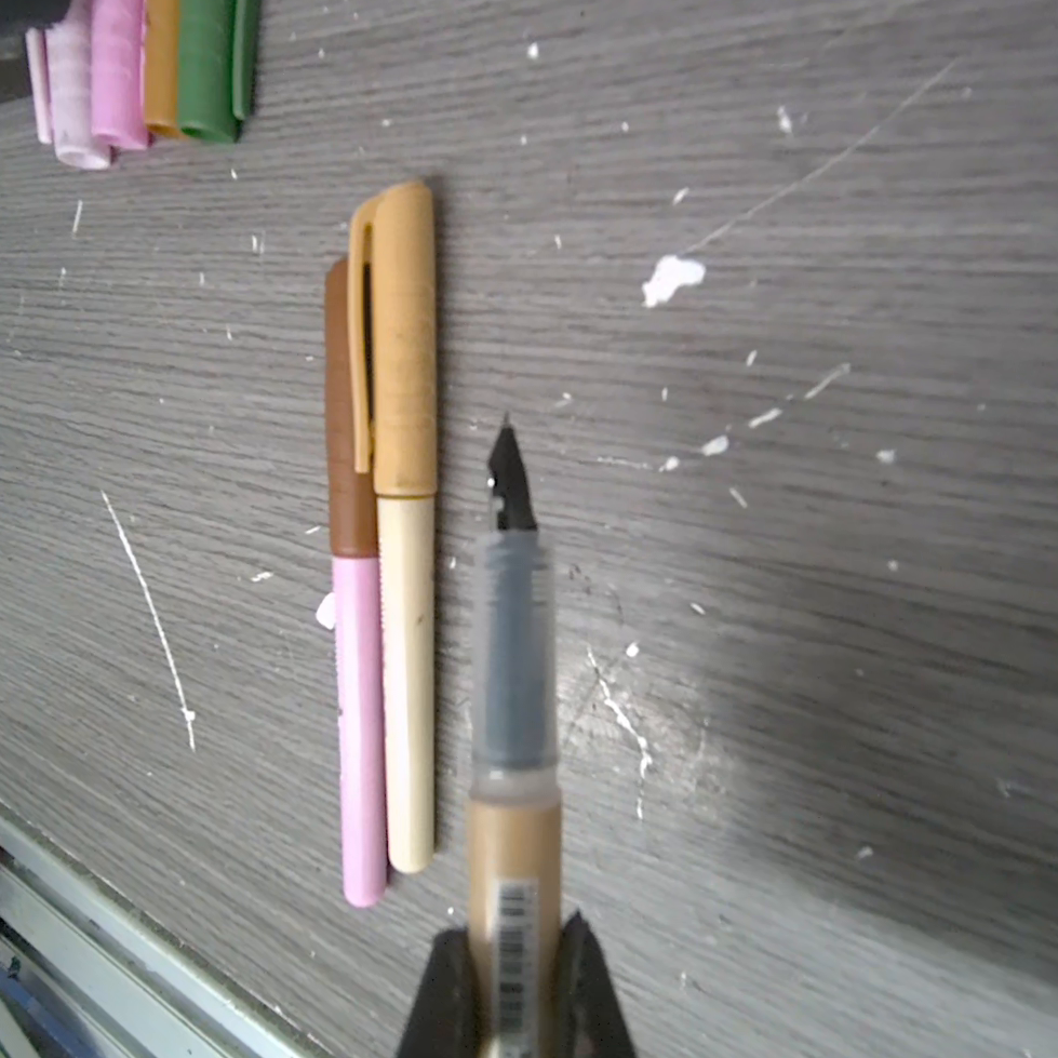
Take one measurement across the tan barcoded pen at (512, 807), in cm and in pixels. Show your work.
Physical size ~ 1.1 cm
Edges: (467, 807), (561, 807)
Size in pixels = 561 - 467 = 94 px
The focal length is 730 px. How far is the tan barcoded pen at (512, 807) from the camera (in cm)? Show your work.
Depth = focal length * physical size / size in pixels = 730 * 1.1 / 94 = 8.5 cm
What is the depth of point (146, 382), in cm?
20.5
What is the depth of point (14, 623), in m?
0.260
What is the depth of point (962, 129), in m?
0.103
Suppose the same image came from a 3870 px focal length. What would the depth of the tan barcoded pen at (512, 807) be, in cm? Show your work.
Depth = focal length * physical size / size in pixels = 3870 * 1.1 / 94 = 45.3 cm
